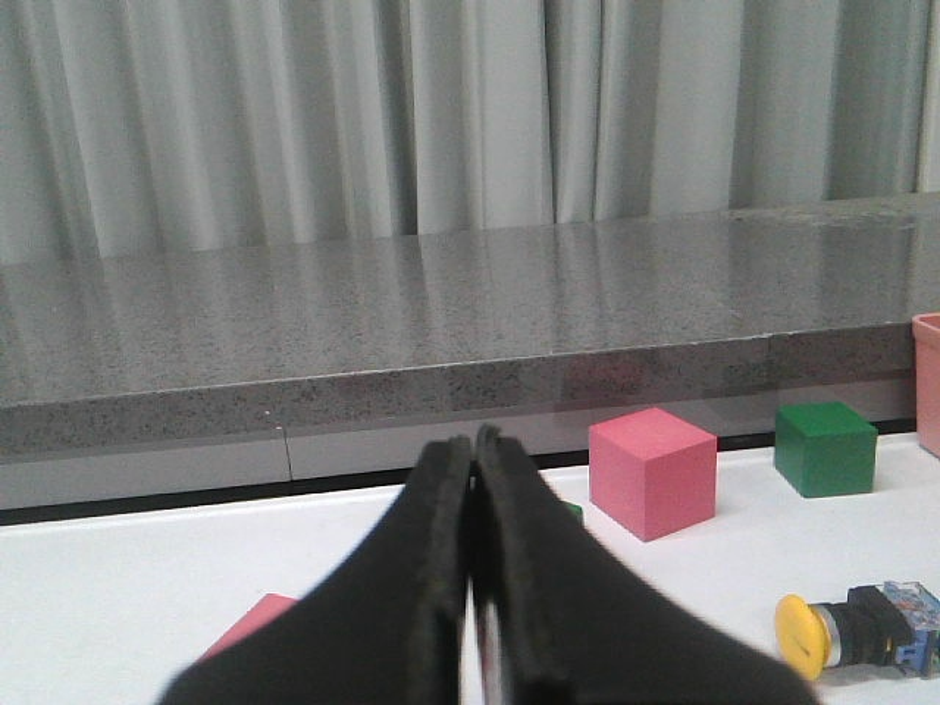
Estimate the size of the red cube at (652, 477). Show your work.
Physical size ~ 9.2 cm
Edges: (652, 409), (652, 538)
Size in pixels = 538 - 409 = 129 px
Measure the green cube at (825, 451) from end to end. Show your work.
Physical size ~ 6.6 cm
Edges: (825, 403), (825, 495)
Size in pixels = 495 - 403 = 92 px
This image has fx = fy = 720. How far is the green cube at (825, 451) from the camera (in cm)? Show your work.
Distance = focal length * physical size / size in pixels = 720 * 6.6 / 92 = 51.7 cm
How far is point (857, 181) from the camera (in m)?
1.210
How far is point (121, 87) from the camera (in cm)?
108.2
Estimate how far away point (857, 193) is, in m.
1.214
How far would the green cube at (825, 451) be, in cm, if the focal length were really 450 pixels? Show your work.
Distance = focal length * physical size / size in pixels = 450 * 6.6 / 92 = 32.3 cm
